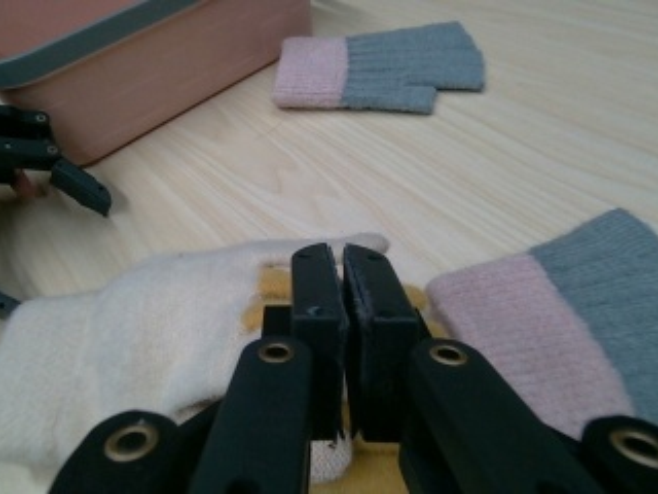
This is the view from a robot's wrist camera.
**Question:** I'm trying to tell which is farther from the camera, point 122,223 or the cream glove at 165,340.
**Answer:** point 122,223

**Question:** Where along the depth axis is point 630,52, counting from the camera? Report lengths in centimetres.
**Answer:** 32.7

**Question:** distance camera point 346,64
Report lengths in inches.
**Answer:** 13.4

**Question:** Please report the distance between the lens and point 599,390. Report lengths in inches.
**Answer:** 7.0

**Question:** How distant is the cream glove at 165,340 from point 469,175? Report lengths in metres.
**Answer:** 0.196

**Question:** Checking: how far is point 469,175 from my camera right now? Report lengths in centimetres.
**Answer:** 27.4

